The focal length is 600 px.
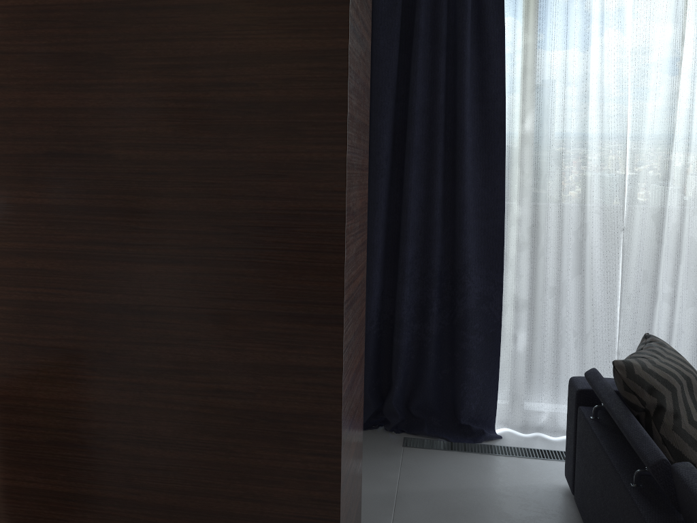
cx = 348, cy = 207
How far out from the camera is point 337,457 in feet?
5.30

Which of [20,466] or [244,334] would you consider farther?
[20,466]

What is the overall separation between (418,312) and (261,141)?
6.17ft

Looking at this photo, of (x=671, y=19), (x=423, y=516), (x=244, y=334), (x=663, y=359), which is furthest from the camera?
(x=671, y=19)

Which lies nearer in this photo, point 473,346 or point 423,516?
point 423,516

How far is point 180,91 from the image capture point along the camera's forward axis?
1.63 m

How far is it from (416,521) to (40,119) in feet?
6.62

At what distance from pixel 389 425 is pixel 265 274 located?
1931 millimetres

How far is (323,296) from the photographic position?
160 centimetres

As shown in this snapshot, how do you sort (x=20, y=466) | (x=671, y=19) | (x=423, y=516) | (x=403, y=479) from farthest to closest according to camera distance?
(x=671, y=19), (x=403, y=479), (x=423, y=516), (x=20, y=466)

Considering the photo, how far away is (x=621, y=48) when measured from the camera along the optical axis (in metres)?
3.02

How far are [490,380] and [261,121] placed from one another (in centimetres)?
219

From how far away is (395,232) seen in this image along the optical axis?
10.7 feet

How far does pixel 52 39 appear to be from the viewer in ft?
5.51

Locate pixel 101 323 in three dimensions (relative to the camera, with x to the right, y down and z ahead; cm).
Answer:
(-70, 33, 170)

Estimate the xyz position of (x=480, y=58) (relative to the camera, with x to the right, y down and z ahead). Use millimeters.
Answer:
(680, -772, 3104)

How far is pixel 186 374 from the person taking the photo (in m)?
1.67

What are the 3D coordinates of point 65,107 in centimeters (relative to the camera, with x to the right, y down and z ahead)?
(-79, -28, 168)

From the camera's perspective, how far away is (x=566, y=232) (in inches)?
124

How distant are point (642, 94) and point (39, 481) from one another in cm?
303

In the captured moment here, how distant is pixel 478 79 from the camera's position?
3.12m

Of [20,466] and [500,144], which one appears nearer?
[20,466]

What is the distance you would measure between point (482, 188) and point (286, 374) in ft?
5.99
